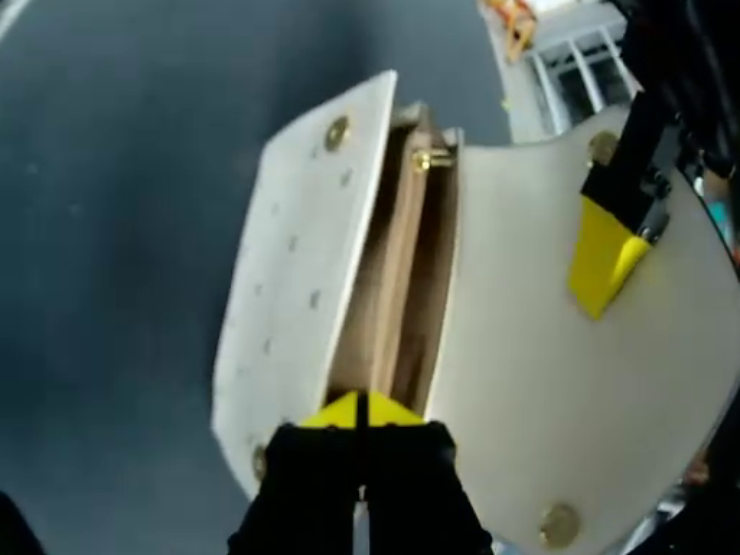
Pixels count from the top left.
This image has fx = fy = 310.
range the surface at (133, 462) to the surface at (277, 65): 0.33 m.
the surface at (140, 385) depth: 0.15 m.
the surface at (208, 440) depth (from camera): 0.17 m.
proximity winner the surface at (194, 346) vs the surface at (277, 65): The surface at (194, 346).
